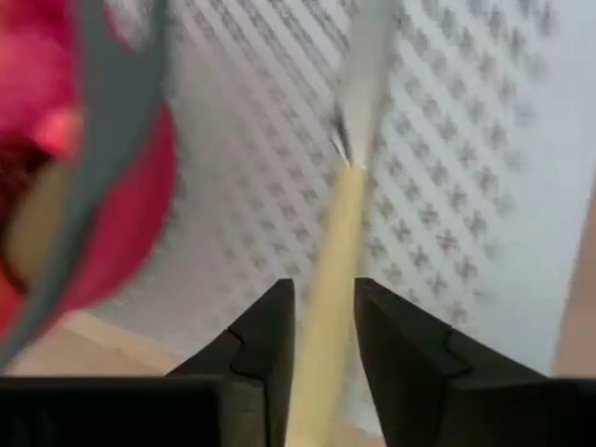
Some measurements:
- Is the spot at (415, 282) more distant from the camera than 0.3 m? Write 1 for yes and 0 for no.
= 0
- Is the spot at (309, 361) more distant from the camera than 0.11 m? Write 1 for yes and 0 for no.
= 1
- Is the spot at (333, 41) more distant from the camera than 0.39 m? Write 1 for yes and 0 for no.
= 0
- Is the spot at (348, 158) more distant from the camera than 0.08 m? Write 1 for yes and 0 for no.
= 1
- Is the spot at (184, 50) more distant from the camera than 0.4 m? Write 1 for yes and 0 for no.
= 0
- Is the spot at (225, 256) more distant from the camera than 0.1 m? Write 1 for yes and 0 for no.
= 1
